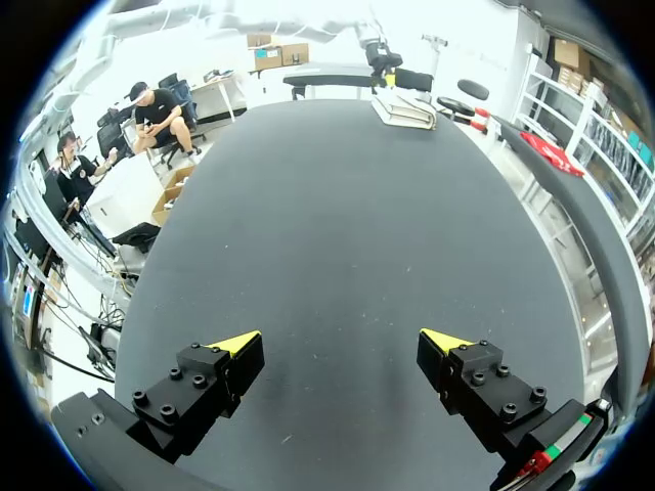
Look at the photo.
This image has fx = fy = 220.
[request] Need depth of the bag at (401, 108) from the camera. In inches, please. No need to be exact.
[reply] 18
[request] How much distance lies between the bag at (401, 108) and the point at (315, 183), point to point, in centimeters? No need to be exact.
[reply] 35
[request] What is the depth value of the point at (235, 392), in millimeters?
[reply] 74
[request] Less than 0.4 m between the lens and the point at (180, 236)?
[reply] Yep
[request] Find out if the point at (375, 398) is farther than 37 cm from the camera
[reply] Nope
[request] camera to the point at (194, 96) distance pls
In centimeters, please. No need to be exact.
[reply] 199
